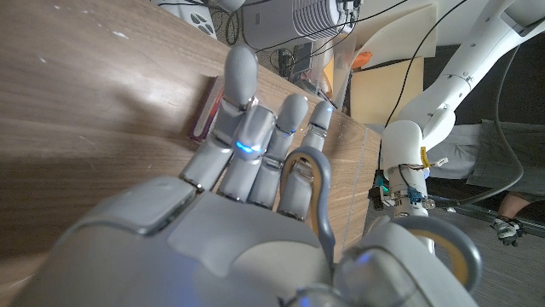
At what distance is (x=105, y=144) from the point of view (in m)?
0.158

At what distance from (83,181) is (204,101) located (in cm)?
12.0

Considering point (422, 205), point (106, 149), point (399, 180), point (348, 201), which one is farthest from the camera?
point (348, 201)

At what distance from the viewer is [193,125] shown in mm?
203

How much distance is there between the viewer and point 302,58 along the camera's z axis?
147.0 centimetres

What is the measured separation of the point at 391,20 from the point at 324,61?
0.565m

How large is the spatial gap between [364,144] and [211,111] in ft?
1.974

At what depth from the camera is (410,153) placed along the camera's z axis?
0.348 meters

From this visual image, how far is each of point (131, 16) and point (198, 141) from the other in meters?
0.108

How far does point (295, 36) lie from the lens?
0.996 metres

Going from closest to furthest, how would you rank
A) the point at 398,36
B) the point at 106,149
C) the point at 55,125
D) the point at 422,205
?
the point at 55,125 → the point at 106,149 → the point at 422,205 → the point at 398,36

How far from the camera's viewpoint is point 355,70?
2154 mm

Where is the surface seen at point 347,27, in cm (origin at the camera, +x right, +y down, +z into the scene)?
(35.7, -60.9, 94.5)

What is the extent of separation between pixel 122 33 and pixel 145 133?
7.6cm

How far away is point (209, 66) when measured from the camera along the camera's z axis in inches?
8.34

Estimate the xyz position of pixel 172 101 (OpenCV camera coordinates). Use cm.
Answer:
(-10.4, -5.5, 19.0)

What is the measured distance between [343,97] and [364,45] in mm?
448

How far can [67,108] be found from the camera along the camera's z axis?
0.140m

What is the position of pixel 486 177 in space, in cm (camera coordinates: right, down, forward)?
(136.2, 10.7, 122.7)

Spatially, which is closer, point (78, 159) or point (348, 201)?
point (78, 159)

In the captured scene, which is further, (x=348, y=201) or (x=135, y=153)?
(x=348, y=201)

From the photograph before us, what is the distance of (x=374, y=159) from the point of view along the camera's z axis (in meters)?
0.785

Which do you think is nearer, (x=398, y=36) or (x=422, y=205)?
(x=422, y=205)
